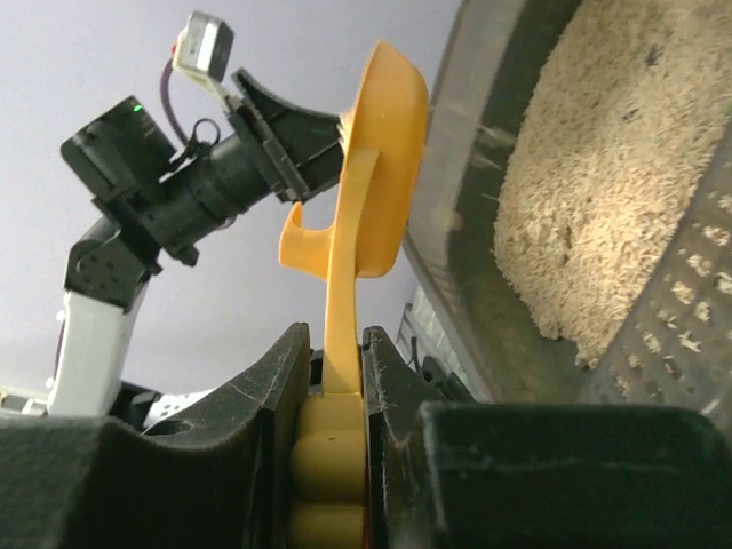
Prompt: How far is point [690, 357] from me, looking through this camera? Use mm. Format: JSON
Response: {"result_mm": 150}

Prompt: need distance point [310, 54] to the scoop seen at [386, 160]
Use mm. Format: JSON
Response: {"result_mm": 627}

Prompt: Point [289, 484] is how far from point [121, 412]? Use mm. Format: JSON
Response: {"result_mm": 532}

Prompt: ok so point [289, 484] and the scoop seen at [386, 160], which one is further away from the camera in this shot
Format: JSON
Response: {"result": "scoop seen at [386, 160]"}

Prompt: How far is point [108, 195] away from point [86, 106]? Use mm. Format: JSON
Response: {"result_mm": 464}

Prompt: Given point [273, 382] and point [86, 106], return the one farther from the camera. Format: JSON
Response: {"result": "point [86, 106]"}

